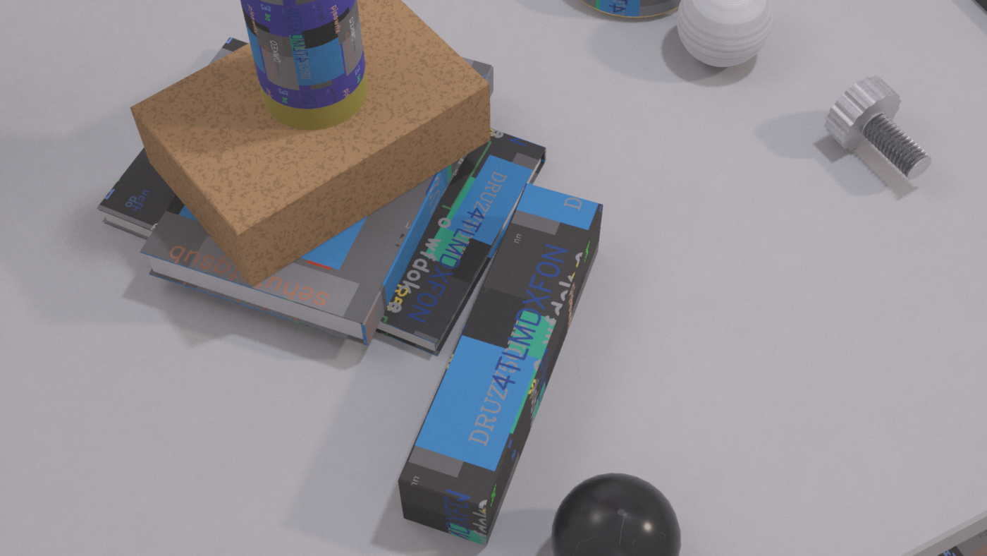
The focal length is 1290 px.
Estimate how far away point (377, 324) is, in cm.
61.5
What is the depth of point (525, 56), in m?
0.729
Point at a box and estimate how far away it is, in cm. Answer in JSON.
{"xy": [501, 366], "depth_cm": 57.1}
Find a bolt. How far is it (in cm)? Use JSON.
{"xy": [875, 125], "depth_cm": 66.7}
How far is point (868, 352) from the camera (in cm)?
62.2
